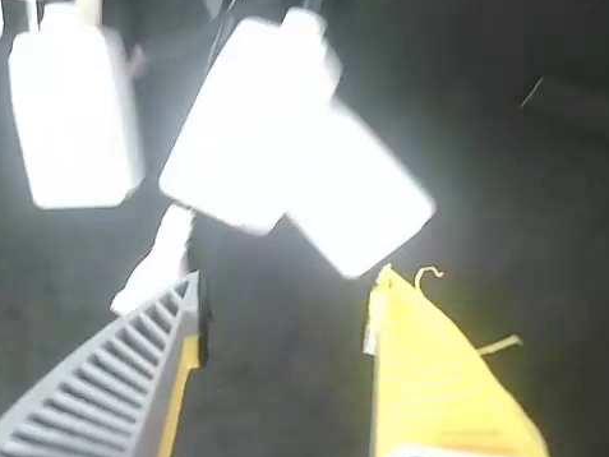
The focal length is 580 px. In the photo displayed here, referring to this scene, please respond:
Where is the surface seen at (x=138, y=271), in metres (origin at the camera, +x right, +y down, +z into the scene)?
(-0.059, 0.015, 0.204)

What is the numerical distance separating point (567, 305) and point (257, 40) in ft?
0.43

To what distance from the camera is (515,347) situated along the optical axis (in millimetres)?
200

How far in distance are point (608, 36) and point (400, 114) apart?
0.06 meters

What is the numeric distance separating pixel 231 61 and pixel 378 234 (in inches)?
2.56

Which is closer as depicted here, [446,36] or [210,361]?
[446,36]

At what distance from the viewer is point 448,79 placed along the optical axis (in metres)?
0.18

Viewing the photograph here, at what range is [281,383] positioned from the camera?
0.21m

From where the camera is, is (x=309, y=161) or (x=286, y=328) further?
(x=286, y=328)

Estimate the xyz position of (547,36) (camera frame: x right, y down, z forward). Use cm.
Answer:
(7.2, -5.8, 17.8)

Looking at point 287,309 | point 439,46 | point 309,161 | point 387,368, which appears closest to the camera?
point 387,368

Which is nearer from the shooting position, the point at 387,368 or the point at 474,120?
the point at 387,368

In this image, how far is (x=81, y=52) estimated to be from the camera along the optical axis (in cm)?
17.2

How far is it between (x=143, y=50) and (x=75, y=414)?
0.439 feet

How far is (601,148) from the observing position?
0.604ft

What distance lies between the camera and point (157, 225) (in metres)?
0.20

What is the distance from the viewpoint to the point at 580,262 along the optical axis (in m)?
0.19

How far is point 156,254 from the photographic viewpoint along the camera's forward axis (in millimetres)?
201

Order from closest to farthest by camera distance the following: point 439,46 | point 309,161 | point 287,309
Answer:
point 309,161, point 439,46, point 287,309

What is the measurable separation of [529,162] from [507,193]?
11 mm

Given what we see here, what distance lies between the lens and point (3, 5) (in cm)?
18.7

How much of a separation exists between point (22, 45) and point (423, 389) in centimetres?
15.4

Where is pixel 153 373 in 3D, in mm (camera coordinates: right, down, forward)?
(-25, 24, 97)
